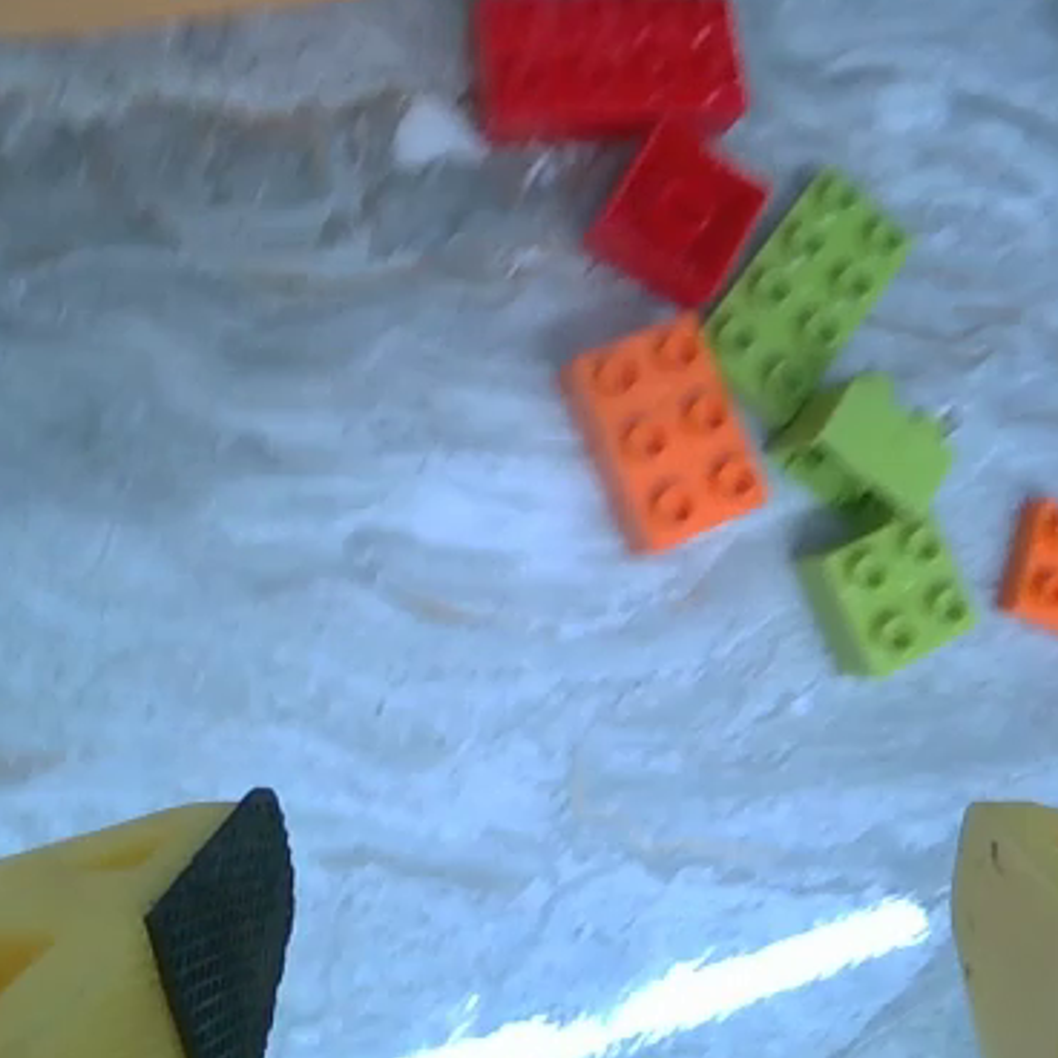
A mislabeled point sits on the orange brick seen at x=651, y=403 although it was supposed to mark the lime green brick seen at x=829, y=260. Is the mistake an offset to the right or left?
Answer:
Left
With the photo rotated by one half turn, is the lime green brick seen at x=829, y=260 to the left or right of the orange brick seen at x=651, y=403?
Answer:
Left
